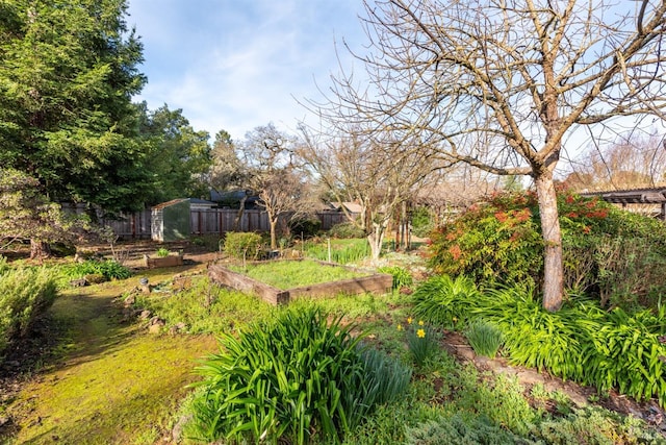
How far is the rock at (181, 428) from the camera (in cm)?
218.2
